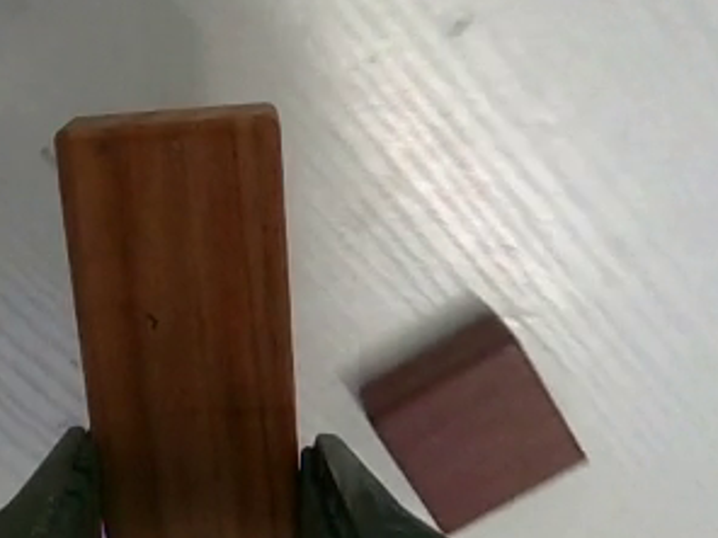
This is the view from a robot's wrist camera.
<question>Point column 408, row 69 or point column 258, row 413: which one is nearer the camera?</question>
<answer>point column 258, row 413</answer>
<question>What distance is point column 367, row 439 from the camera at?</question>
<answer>18.5 centimeters</answer>
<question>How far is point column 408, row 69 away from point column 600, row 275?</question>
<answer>5.2 centimeters</answer>
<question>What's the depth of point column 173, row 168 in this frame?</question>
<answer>11.8 centimeters</answer>
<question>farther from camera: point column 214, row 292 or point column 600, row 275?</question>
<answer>point column 600, row 275</answer>
